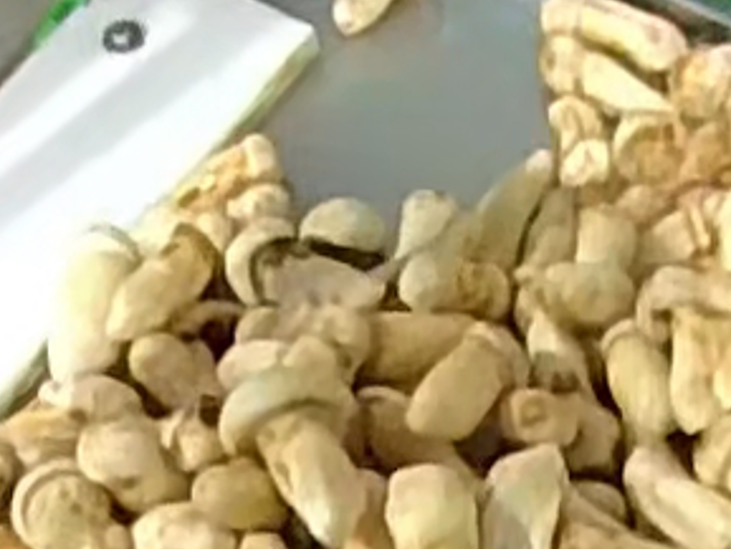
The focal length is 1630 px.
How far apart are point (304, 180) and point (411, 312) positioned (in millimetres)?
136

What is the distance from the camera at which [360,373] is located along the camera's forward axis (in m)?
0.582

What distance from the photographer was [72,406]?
0.602m

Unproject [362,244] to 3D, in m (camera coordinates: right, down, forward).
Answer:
(0.000, -0.012, 0.656)

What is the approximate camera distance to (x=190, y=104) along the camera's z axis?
714mm

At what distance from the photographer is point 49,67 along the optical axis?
0.718 meters

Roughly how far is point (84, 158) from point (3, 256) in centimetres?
5.4

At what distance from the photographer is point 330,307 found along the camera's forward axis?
1.952ft

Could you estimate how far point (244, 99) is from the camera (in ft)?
2.355

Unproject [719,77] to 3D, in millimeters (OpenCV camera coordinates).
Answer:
(143, -79, 657)

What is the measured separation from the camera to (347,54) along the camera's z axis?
29.04 inches

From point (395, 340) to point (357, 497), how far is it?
8.8cm

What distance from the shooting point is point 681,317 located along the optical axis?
0.564m

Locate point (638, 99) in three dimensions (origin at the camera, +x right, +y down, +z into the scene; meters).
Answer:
(0.114, -0.073, 0.683)

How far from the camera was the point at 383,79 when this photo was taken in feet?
2.414
